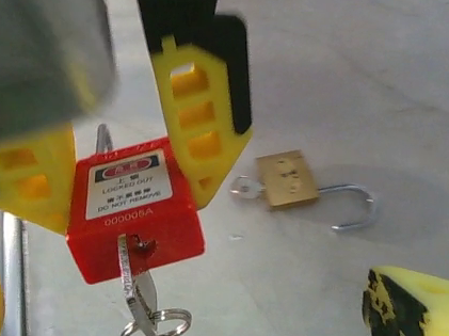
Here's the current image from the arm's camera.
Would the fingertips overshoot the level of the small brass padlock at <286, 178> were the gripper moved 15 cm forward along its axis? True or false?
False
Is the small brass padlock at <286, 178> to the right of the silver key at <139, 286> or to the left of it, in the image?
right
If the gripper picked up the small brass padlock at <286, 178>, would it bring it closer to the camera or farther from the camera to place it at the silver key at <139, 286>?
closer
